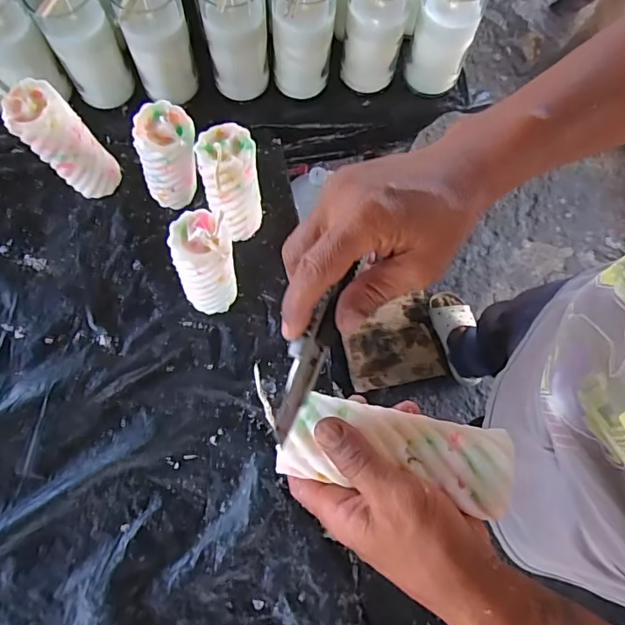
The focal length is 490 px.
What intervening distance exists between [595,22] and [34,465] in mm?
1711

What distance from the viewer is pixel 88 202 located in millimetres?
548

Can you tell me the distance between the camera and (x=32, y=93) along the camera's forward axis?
42.9 centimetres

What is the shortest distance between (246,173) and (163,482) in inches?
12.52

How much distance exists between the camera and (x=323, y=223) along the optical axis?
26.8 centimetres

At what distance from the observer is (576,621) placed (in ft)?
0.851

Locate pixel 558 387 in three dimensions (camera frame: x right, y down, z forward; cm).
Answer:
(18.4, 5.6, 36.6)

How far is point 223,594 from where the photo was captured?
1.517 ft

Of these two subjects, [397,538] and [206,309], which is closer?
[397,538]

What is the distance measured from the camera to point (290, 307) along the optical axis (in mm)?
268

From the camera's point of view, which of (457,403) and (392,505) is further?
(457,403)

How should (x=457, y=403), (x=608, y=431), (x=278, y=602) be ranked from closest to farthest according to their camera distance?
(x=608, y=431) → (x=278, y=602) → (x=457, y=403)

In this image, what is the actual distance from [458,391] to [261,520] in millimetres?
881

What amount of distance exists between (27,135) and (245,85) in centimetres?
24.7

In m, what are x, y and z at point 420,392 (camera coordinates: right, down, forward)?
(0.276, 0.205, 1.249)

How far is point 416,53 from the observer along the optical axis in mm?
555

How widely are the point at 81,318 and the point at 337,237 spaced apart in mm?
380

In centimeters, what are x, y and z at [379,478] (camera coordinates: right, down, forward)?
(3.6, 8.9, 26.1)

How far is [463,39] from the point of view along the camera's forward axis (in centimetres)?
52.4

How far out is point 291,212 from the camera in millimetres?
563

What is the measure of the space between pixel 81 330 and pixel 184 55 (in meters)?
0.318

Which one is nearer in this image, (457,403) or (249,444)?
(249,444)

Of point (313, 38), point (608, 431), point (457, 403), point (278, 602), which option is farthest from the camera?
point (457, 403)
